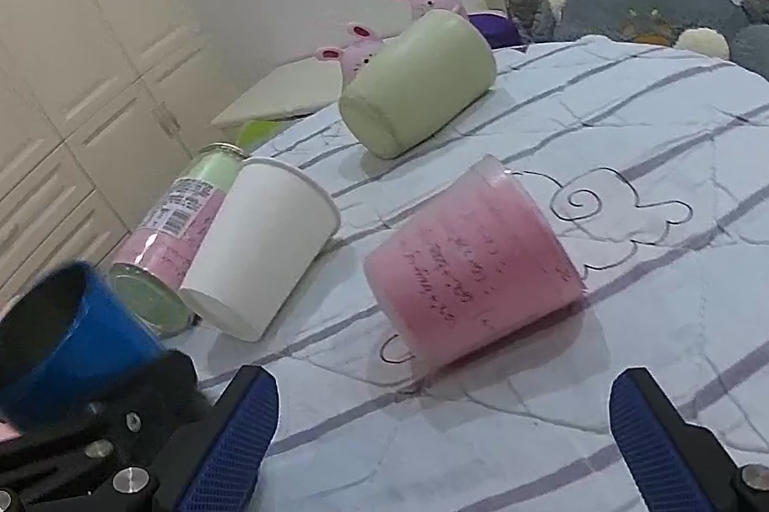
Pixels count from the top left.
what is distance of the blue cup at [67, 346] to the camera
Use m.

0.123 m

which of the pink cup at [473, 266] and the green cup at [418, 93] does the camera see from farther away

the green cup

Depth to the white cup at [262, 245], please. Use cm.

26.4 cm

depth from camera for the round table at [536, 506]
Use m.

0.152 m

